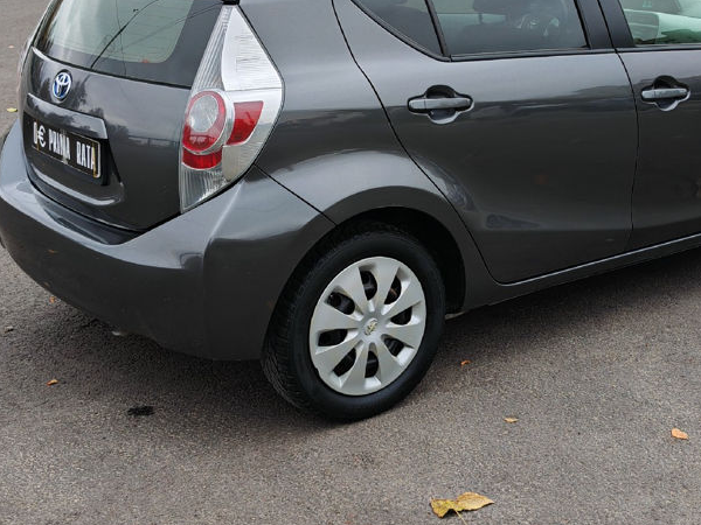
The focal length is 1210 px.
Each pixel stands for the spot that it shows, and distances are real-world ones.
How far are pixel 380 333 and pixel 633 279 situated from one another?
1.68 meters

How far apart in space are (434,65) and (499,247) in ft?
2.25

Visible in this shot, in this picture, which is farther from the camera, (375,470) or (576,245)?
(576,245)

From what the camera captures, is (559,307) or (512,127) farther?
(559,307)

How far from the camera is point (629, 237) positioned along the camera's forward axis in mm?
4558

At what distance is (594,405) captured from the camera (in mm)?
4051

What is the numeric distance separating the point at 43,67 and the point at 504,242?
1740 mm

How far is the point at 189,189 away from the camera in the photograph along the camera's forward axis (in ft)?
12.0

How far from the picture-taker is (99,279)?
3.89 metres

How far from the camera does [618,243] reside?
4543mm

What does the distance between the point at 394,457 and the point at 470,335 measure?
1049mm

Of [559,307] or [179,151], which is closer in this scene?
[179,151]

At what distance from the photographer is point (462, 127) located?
3.99 m

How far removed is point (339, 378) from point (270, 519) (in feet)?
2.00

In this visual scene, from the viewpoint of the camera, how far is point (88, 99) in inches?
157

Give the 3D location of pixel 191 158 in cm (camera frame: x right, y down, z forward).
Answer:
(-47, -31, 363)

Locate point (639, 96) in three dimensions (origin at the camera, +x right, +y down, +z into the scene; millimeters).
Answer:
(1074, -619, 4394)

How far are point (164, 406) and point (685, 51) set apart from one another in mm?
2370

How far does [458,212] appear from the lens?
4.02 metres

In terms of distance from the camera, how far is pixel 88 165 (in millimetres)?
3988

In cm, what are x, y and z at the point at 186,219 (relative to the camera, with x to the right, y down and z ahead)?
(-49, -13, 368)
